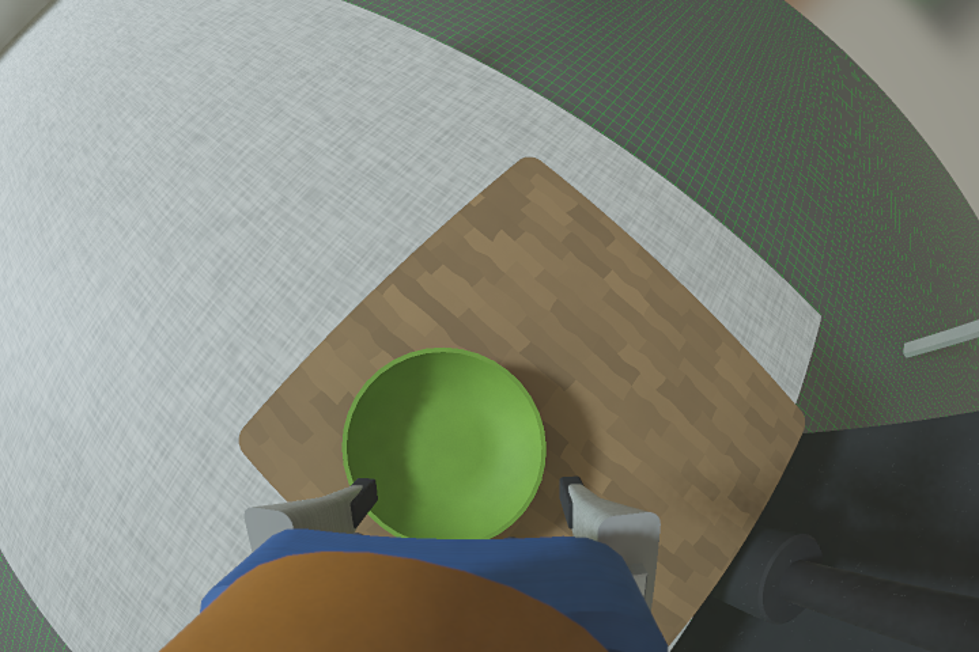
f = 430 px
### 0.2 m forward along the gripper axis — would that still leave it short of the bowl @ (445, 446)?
Nope.

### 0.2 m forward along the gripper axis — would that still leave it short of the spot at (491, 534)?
Nope.

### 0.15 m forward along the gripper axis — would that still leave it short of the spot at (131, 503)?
Nope.

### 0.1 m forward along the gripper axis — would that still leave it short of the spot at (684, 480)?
Yep.

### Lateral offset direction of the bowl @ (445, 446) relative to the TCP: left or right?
Left.

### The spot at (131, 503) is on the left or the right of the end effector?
Left.

